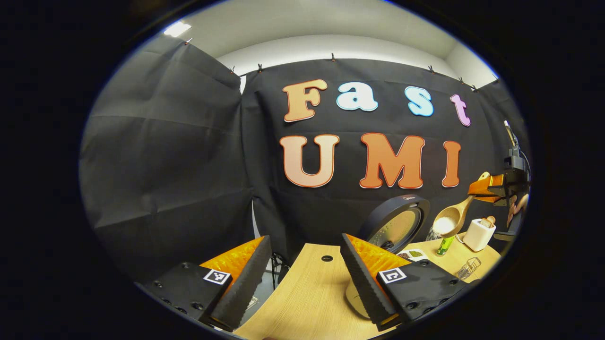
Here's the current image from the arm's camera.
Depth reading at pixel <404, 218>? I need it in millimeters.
~307 millimeters.

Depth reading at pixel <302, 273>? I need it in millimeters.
~515 millimeters.

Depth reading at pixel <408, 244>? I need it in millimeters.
~609 millimeters.

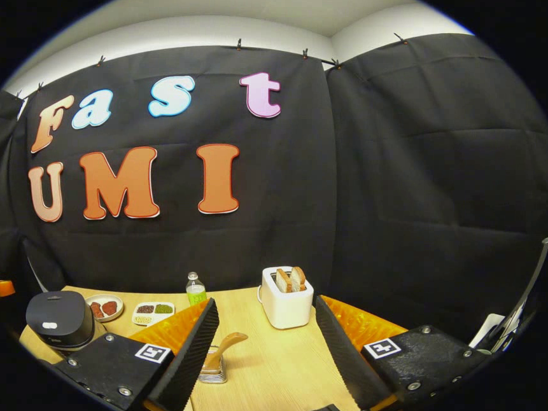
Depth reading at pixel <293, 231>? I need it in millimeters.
~881 millimeters.

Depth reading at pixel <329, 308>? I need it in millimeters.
~117 millimeters.

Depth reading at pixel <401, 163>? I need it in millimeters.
~648 millimeters.

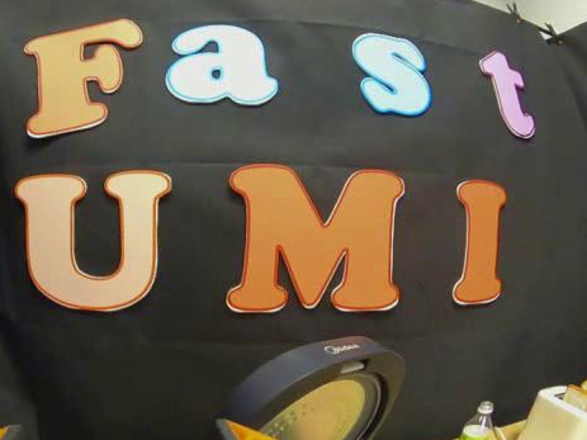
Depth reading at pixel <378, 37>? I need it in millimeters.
~920 millimeters.

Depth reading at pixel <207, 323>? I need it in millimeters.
~754 millimeters.

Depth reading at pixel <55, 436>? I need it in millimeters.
~761 millimeters.

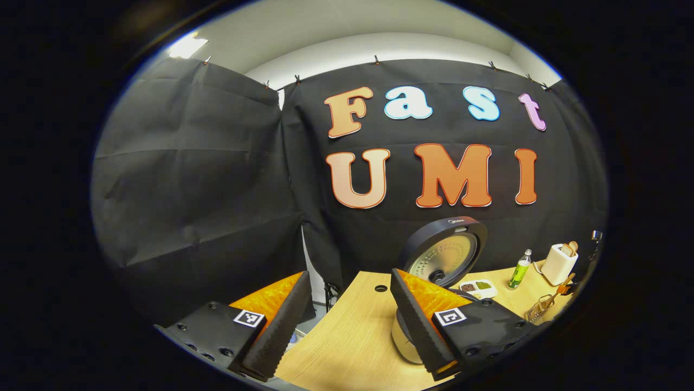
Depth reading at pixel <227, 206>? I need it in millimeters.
~594 millimeters.

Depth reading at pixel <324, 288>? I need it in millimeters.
~1137 millimeters.

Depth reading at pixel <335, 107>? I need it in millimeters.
~848 millimeters.

